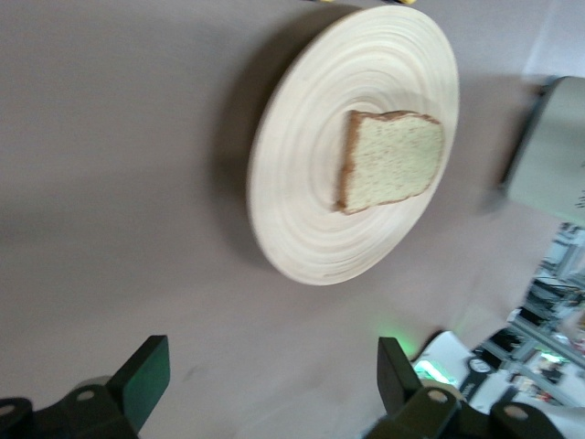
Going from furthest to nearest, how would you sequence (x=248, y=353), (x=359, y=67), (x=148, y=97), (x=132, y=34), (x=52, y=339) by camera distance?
1. (x=248, y=353)
2. (x=359, y=67)
3. (x=52, y=339)
4. (x=148, y=97)
5. (x=132, y=34)

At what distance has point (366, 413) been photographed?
2.789ft

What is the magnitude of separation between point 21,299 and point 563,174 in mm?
803

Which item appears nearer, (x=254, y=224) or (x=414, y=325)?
(x=254, y=224)

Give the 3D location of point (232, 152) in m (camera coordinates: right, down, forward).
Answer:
(-0.058, -0.065, 0.326)

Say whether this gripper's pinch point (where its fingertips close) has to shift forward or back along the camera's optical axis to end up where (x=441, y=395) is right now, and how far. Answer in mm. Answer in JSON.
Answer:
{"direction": "back", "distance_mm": 61}

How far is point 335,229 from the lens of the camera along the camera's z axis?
16.89 inches

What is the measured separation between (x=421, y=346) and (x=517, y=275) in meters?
0.523

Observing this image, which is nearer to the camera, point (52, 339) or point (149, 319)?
point (52, 339)

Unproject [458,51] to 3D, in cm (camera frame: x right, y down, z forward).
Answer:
(21.3, -22.5, 46.0)

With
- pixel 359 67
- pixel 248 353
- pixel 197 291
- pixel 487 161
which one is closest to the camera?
pixel 359 67

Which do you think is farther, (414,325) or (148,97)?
(414,325)

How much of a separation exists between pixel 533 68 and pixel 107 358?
76.2 centimetres

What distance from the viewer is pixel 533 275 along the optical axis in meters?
1.300

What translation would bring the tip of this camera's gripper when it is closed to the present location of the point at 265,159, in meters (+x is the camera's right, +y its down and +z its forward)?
(-0.016, -0.118, 0.146)

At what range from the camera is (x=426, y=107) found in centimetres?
42.2

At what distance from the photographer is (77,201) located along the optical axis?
0.264 metres

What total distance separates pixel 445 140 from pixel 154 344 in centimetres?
42.5

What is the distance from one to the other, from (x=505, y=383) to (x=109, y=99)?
94.0 centimetres

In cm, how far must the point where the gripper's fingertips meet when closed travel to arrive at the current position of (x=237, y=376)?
35.2

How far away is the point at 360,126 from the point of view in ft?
1.194

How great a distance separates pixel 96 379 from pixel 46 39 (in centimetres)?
28.9

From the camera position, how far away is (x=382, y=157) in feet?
1.317

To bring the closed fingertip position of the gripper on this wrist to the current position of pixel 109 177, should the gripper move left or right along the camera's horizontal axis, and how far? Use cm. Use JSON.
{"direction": "left", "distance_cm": 13.3}

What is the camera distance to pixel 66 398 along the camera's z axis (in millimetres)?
104

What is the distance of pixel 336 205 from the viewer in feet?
1.369

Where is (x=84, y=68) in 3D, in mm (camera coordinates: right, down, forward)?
(-139, -103, 232)
